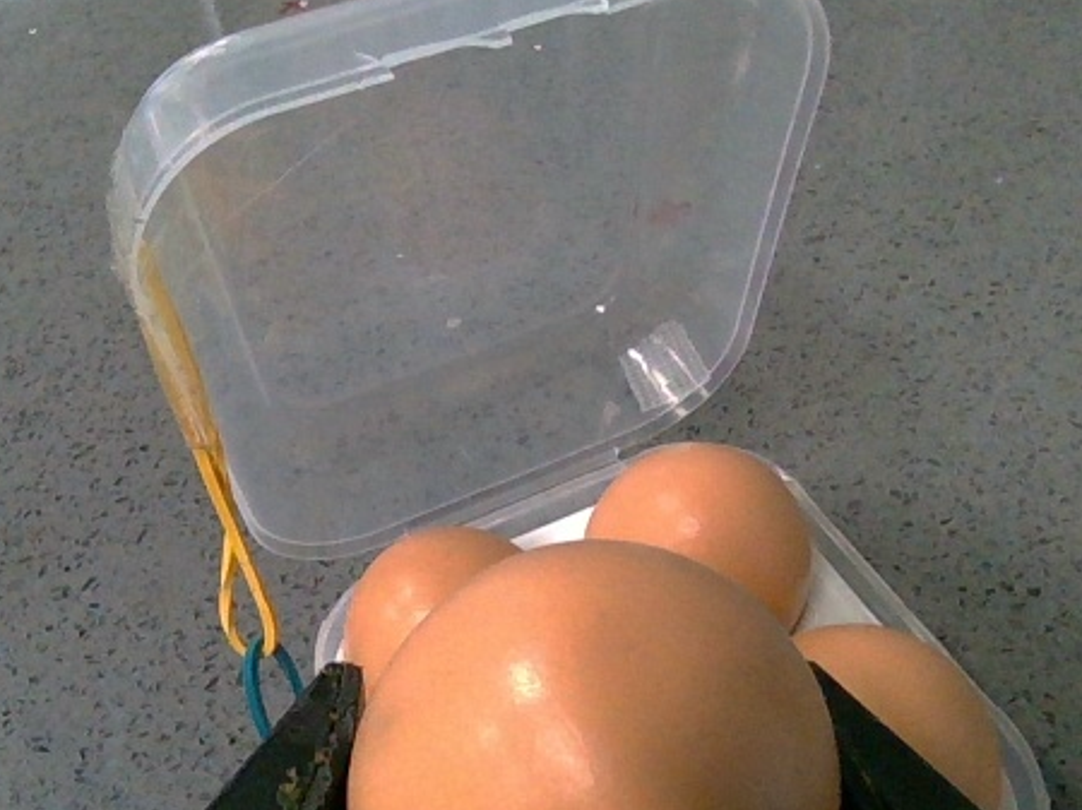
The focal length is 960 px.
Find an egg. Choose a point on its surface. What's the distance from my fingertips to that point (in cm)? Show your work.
Where the fingertips would meet: pixel (545, 696), depth ≈ 10.0 cm
Egg: pixel (595, 782), depth ≈ 6.9 cm
Forward = object depth - fingertip depth = 6.9 - 10.0 = -3.1 cm
Right of the fingertips ≈ 0.1 cm
Down from the fingertips ≈ -0.1 cm
Total distance = √(forward² + right² + down²) = √((-3.1)² + 0.1² + (-0.1)²) = 3.1 cm
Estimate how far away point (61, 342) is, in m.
0.312
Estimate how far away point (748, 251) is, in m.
0.171
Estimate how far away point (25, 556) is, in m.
0.250
